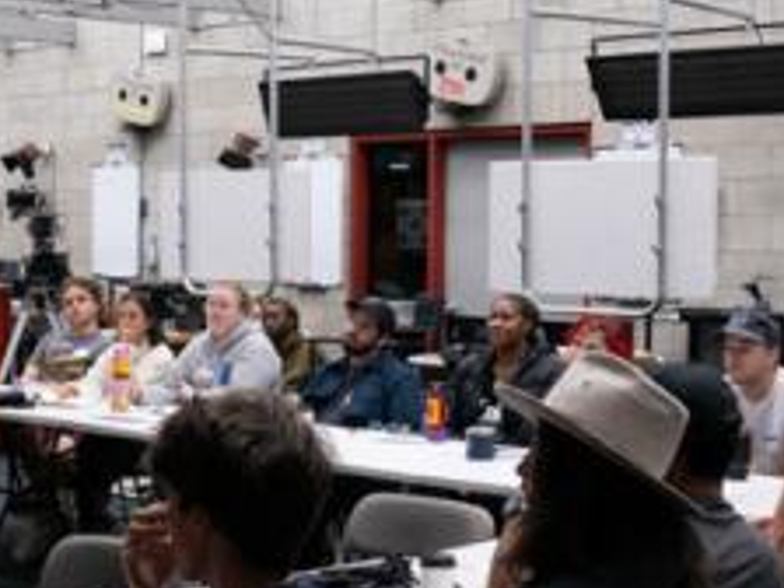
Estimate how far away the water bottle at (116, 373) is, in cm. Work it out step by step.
Endpoints: (118, 343), (118, 411)
Physical size ≈ 29.6 cm
Apparent size = 411 - 343 = 68 px
Focal length ≈ 1690 px
Depth = focal length · physical size / apparent size = 1690 · 29.6 / 68 = 735.6 cm
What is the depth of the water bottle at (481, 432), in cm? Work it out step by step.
Endpoints: (482, 411), (482, 460)
Physical size ≈ 16.9 cm
Apparent size = 460 - 411 = 49 px
Depth = focal length · physical size / apparent size = 1690 · 16.9 / 49 = 582.9 cm
